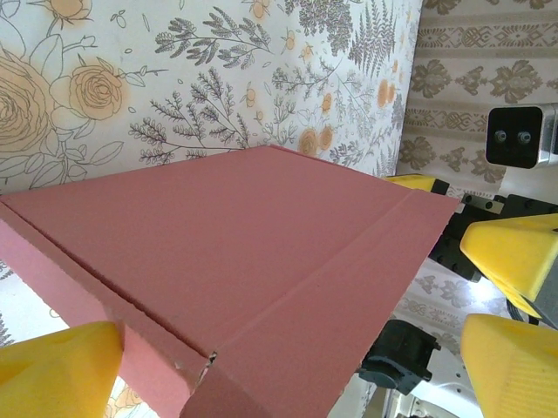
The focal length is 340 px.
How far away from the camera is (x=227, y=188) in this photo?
194 mm

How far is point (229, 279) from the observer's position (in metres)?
0.12

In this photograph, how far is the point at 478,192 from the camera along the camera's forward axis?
0.63 meters

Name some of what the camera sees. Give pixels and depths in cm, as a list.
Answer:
- box (261, 252): 13.7 cm

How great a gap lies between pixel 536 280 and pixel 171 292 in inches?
6.30

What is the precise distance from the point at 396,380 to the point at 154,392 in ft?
1.40

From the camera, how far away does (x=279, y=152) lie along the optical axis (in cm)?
27.2

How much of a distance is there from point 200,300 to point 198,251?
29 mm

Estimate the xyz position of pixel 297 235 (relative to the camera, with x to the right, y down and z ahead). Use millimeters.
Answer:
(7, 12, 154)

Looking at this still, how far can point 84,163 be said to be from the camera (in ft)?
0.56

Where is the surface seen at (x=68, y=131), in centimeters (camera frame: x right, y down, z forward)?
(-10.3, -3.7, 16.2)

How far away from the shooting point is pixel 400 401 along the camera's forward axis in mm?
1293

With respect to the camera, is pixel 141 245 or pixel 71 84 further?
pixel 71 84

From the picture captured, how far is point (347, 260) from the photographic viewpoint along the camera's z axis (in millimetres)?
142

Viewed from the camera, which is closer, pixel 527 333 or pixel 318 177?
pixel 527 333

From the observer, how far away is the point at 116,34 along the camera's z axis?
0.17 meters

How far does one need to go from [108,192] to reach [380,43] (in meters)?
0.42

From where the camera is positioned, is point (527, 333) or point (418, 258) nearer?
point (527, 333)
